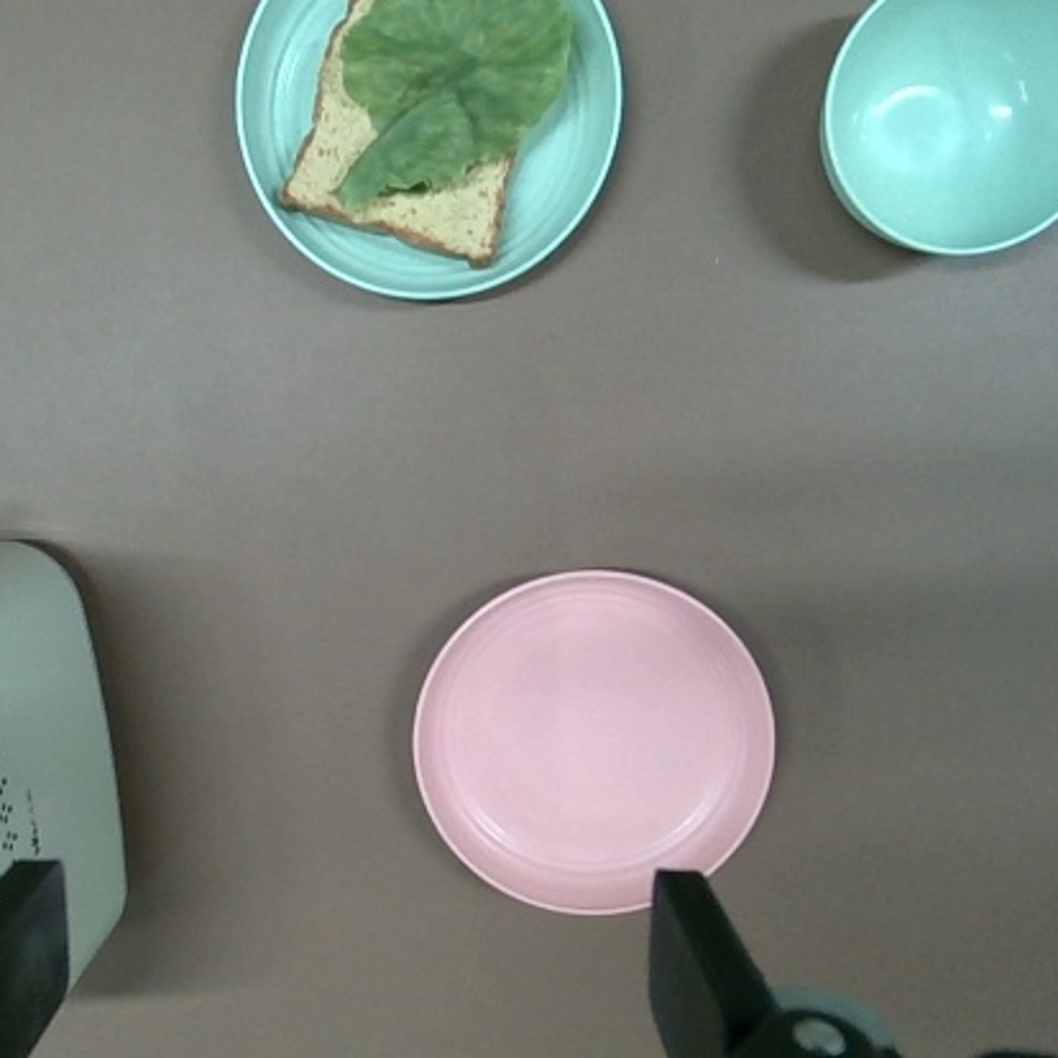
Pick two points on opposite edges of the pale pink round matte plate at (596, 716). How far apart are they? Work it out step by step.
Actual span ≈ 19.6 cm
Edge pixels: (436, 819), (751, 661)
Span in the image = √((751 - 436)² + (819 - 661)²) = 352 px
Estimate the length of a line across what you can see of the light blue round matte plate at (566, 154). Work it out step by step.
Actual span ≈ 19.7 cm
Edge pixels: (238, 112), (619, 112)
Span in the image = 619 - 238 = 381 px
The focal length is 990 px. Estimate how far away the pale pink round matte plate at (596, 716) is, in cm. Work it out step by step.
Depth = focal length × actual span / span in the image = 990 × 19.6 / 352 = 55.1 cm
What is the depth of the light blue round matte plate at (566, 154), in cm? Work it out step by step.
Depth = focal length × actual span / span in the image = 990 × 19.7 / 381 = 51.2 cm
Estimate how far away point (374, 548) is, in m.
0.561
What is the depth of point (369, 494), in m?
0.557
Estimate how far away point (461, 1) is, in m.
0.495
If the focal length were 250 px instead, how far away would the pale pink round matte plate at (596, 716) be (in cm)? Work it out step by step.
Depth = focal length × actual span / span in the image = 250 × 19.6 / 352 = 13.9 cm
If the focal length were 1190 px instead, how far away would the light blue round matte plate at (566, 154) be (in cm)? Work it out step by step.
Depth = focal length × actual span / span in the image = 1190 × 19.7 / 381 = 61.5 cm
